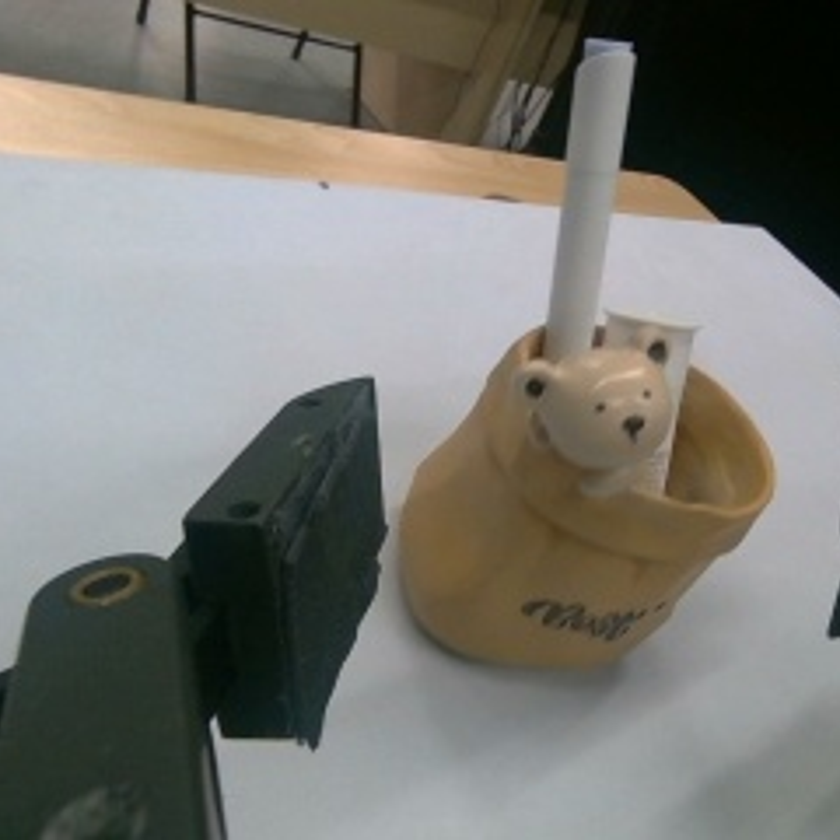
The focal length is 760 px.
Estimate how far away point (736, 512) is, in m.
0.183
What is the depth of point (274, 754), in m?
0.169
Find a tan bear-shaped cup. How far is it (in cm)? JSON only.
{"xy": [551, 568], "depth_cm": 18.2}
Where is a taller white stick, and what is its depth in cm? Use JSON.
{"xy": [603, 75], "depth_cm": 17.3}
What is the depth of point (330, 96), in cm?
209.2
